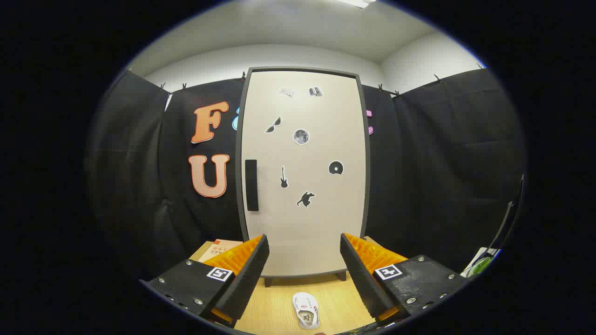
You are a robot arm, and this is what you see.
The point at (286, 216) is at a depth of 0.382m.
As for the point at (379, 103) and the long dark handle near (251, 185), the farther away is the point at (379, 103).
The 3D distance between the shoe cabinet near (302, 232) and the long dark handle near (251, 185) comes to 0.201m.
